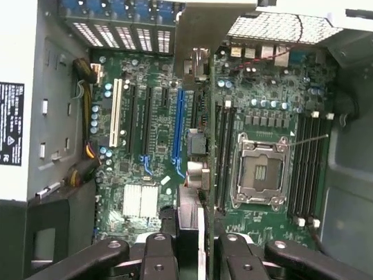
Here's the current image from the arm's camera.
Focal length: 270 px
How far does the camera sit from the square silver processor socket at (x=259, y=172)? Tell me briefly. Somewhere near 37.1 centimetres.
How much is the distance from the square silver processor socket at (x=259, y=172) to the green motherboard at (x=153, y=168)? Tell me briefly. Approximately 14.1 centimetres.
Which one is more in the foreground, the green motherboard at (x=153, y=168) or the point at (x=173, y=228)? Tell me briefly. That would be the point at (x=173, y=228).
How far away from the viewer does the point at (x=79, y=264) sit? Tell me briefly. Somewhere near 8.6 centimetres.
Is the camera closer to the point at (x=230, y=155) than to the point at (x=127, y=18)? no
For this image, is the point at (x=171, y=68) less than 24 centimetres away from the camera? no
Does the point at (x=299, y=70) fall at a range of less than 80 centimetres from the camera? yes
